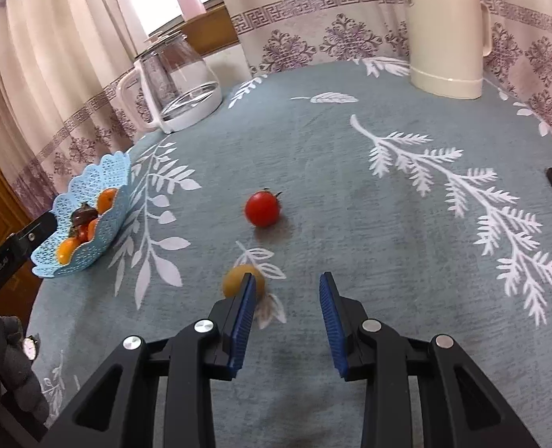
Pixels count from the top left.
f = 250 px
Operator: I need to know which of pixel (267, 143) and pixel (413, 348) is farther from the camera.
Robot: Pixel (267, 143)
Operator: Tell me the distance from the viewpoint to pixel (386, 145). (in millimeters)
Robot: About 211 mm
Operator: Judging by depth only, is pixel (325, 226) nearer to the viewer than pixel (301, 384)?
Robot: No
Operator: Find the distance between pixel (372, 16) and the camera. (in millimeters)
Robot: About 348 mm
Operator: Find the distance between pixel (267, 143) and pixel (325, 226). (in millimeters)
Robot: About 147 mm
